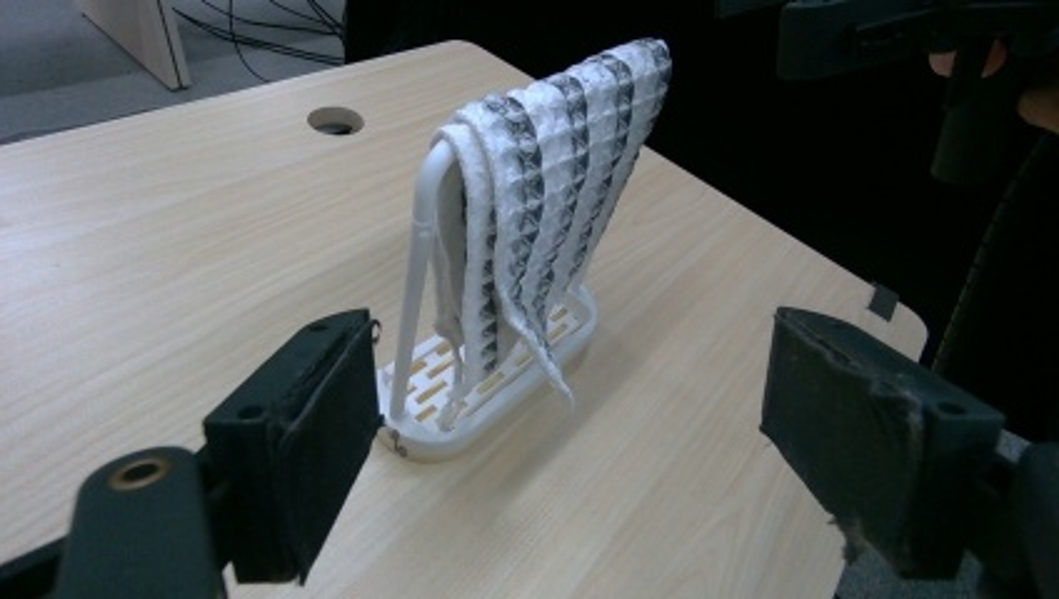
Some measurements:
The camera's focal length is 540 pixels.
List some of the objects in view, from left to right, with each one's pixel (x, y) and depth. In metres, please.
1. white plastic towel rack: [415, 390], 0.313 m
2. striped cloth towel: [545, 165], 0.193 m

